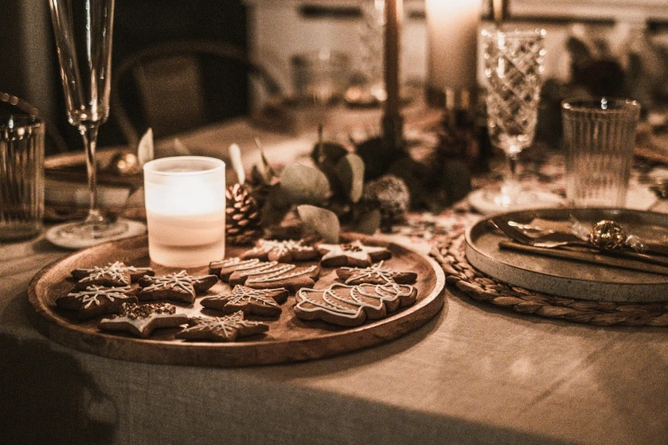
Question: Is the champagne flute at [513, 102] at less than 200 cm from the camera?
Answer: yes

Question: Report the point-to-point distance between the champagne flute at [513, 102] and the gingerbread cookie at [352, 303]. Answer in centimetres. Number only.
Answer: 41.0

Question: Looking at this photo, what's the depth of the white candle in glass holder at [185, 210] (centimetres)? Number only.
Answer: 100.5

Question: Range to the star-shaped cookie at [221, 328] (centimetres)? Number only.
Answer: 86.5

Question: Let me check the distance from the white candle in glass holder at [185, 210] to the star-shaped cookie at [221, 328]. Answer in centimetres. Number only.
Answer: 17.2

